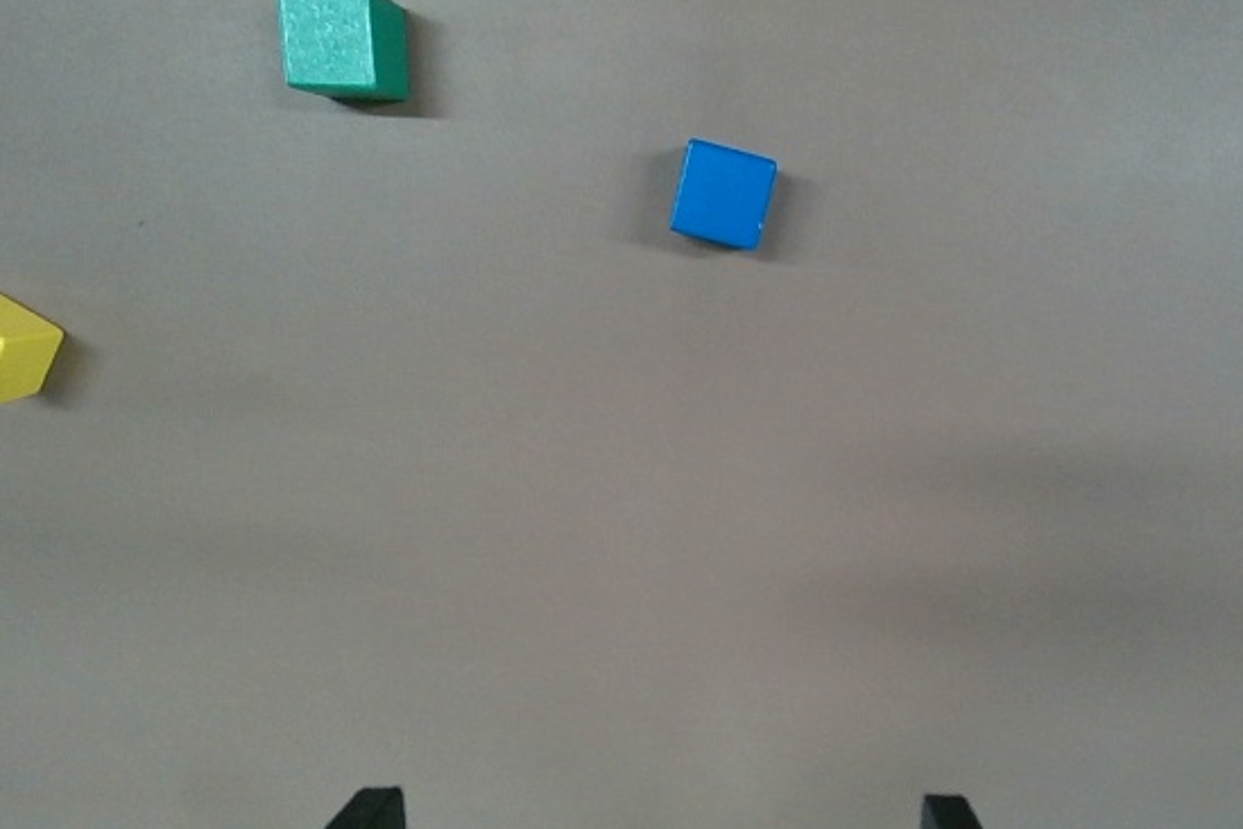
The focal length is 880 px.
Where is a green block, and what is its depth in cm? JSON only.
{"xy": [345, 35], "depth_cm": 45.5}
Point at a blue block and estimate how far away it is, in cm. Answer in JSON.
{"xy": [721, 200], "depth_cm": 47.9}
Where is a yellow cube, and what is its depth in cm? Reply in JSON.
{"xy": [28, 336], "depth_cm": 51.7}
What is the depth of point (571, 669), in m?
0.631
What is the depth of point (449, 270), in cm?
54.3
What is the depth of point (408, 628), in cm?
62.0
